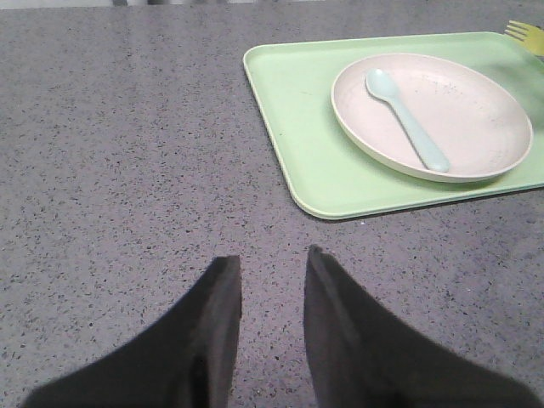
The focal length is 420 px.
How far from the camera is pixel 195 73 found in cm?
47.9

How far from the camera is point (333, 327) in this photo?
0.087 metres

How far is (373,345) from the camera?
0.071 metres

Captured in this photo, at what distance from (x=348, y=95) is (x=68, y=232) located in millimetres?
303

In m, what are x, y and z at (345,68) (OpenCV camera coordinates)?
(0.079, -0.126, 0.452)

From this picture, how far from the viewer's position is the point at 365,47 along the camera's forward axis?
0.538 metres

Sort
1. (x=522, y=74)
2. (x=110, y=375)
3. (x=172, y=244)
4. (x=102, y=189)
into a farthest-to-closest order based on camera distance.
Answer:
(x=522, y=74) > (x=102, y=189) > (x=172, y=244) > (x=110, y=375)

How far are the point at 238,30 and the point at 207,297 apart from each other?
0.518 meters

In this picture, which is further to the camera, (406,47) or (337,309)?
(406,47)

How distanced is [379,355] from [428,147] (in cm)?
36.1

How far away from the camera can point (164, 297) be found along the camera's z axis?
29.4 cm

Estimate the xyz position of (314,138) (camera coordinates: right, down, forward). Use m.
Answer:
(0.041, -0.046, 0.415)

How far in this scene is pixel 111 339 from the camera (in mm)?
272

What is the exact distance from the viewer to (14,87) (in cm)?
43.6

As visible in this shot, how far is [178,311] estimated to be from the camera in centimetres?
8.5

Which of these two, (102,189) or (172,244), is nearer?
(172,244)

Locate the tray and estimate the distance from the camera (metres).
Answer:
[297, 127], 0.425 metres

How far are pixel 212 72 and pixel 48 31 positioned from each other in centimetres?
21.5
